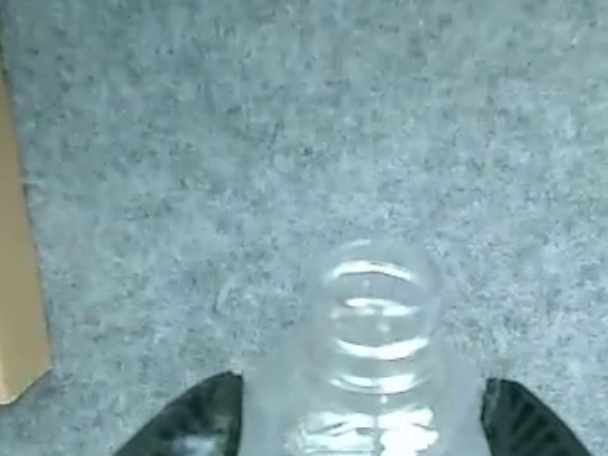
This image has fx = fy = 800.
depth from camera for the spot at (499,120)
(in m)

around 0.238 meters

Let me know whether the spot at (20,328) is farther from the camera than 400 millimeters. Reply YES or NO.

NO

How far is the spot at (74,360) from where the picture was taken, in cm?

around 24.9 centimeters

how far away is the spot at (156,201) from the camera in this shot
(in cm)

around 24.3 centimeters

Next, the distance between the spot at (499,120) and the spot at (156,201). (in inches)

around 4.1 inches

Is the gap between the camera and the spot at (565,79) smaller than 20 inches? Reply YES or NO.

YES

